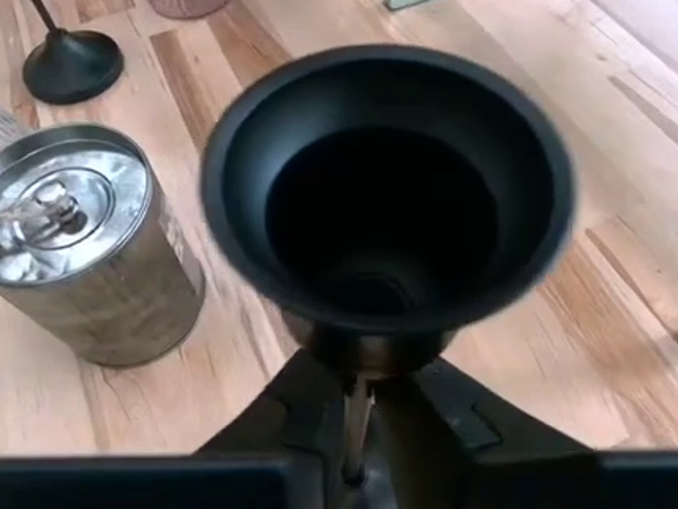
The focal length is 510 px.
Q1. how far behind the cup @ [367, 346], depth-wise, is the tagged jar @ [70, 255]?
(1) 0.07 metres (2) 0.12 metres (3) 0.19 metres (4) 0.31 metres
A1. (2)

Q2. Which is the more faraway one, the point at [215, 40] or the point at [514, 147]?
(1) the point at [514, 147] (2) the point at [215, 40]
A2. (2)

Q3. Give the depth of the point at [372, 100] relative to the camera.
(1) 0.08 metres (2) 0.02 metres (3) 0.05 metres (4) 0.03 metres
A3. (1)

